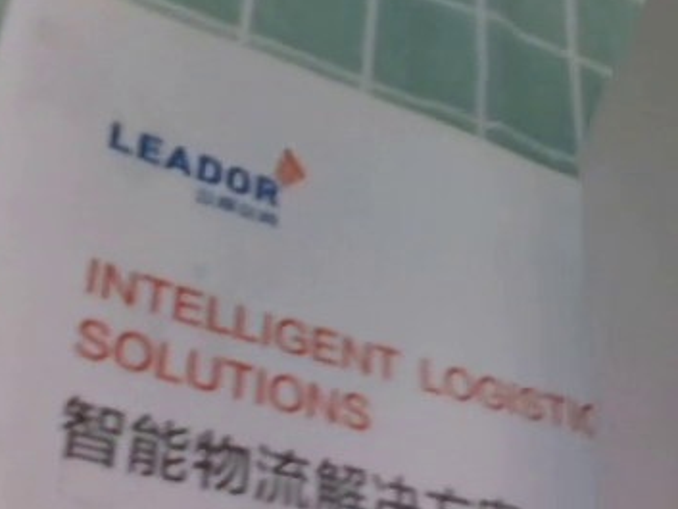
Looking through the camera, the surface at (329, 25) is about 37.3 centimeters away.
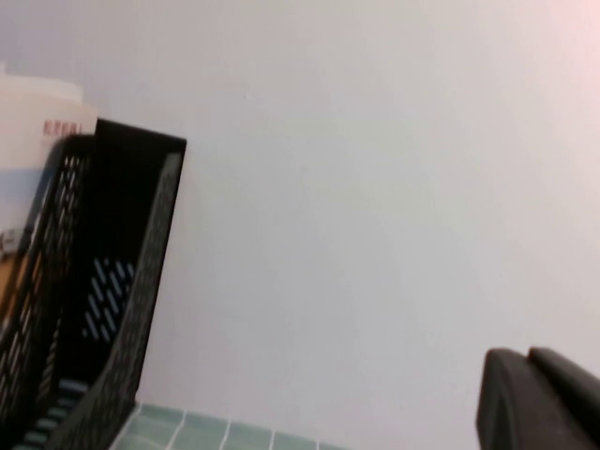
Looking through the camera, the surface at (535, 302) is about 57.7 centimeters away.
